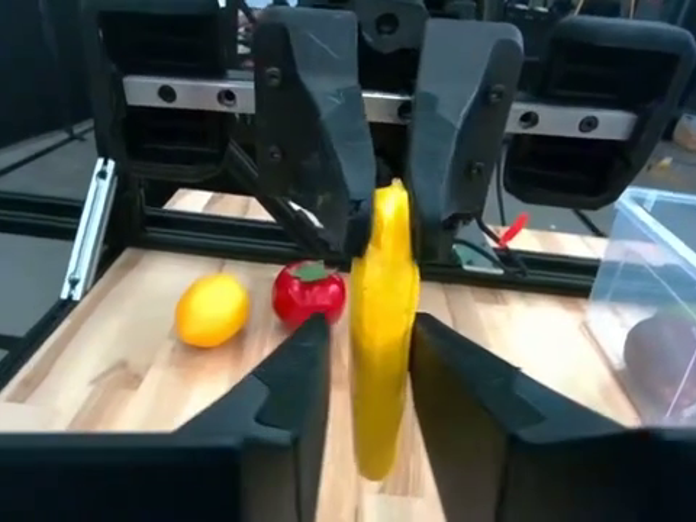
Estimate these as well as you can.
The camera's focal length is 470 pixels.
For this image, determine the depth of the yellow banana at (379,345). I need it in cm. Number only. 10.1
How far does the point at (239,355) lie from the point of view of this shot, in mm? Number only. 415
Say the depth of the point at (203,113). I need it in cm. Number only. 16.9
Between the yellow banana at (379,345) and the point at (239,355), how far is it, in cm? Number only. 33.7
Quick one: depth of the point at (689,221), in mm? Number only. 489
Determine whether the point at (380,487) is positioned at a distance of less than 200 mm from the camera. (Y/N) N
